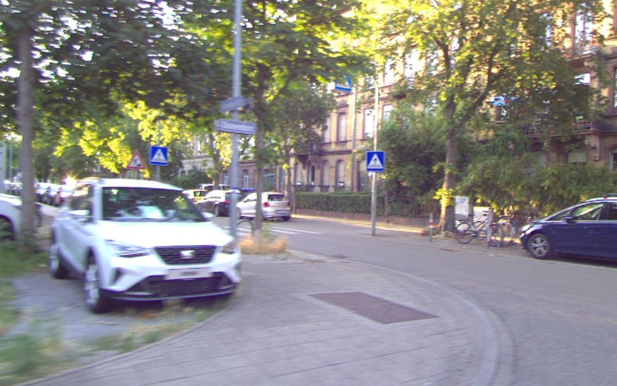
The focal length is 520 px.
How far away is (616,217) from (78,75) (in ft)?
40.2

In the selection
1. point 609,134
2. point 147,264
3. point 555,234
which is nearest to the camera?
point 147,264

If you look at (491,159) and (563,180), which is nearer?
(563,180)

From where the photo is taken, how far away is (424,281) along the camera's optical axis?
9.07 m

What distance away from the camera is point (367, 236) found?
57.9 ft

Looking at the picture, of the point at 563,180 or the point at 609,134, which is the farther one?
the point at 609,134

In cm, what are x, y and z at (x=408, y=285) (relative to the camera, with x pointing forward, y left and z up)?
(873, -172, -152)

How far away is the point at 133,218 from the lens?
647 cm

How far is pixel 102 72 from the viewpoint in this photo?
1049 cm

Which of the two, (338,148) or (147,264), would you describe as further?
(338,148)

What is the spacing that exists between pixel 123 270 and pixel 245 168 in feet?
165

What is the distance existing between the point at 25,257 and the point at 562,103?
1614 cm

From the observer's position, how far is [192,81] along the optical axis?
9720 millimetres

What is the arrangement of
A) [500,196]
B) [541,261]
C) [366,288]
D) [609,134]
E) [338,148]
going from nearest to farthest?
[366,288]
[541,261]
[500,196]
[609,134]
[338,148]

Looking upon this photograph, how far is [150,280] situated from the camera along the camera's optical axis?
5890 mm

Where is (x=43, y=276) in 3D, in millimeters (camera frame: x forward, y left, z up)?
(7973, 3959, -1209)

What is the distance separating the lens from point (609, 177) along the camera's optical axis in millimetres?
17332

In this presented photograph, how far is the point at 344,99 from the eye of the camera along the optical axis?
40469mm

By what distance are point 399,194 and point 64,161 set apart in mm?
65866

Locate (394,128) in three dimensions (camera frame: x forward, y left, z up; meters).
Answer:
(24.55, -4.16, 2.98)

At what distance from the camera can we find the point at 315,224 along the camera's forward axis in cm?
2259

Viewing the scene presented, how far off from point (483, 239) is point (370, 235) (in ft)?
13.1

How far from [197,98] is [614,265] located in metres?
10.0
